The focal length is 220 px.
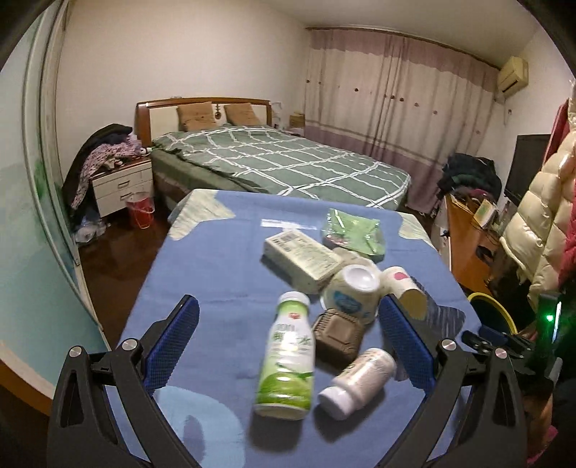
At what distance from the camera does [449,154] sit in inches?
85.52

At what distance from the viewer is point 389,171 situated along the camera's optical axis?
1866 mm

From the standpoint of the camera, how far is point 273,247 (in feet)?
1.185

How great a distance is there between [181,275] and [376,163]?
2191 mm

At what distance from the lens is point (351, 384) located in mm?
173

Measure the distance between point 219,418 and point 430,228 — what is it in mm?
2839

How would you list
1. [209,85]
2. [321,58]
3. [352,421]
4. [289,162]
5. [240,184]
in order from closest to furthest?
1. [352,421]
2. [240,184]
3. [289,162]
4. [209,85]
5. [321,58]

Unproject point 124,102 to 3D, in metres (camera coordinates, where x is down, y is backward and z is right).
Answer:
(-1.297, -1.399, -1.548)

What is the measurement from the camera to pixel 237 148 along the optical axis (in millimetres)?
1794

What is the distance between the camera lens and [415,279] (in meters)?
0.377

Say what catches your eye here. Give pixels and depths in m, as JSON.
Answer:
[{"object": "crumpled green packet", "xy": [355, 234], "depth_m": 0.446}, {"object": "green checked cover", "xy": [281, 166], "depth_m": 1.492}, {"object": "white round tub", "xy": [351, 293], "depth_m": 0.275}, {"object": "tipped paper cup", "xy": [405, 288], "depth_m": 0.250}, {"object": "white nightstand", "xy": [122, 187], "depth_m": 1.479}, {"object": "green-and-white plastic drink bottle", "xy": [286, 360], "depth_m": 0.182}]

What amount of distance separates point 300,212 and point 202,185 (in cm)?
98.3

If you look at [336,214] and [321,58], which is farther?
[321,58]

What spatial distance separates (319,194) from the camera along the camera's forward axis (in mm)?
1108

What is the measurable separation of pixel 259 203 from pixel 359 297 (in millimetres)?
327

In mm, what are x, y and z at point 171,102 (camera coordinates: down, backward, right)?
(-1404, -1763, -1188)

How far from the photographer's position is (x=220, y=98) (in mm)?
2205

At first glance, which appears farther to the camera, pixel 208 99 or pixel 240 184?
pixel 208 99
